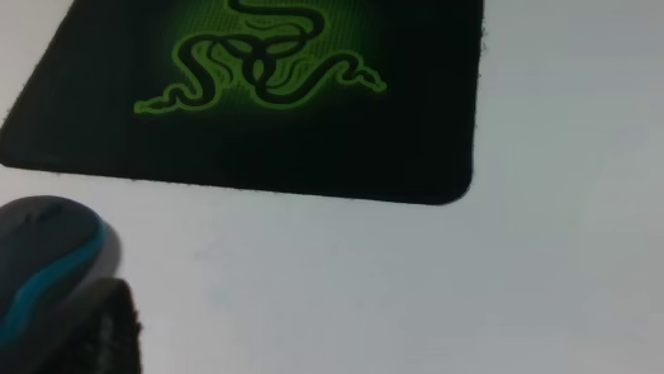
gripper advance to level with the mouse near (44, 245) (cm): 23
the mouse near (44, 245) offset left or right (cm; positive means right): -17
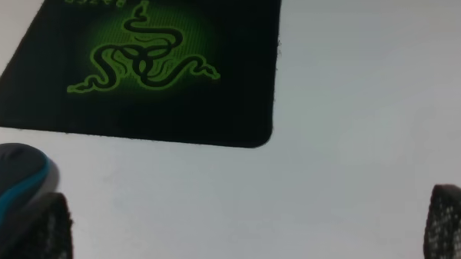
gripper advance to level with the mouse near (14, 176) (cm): 23
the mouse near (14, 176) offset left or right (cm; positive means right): -17
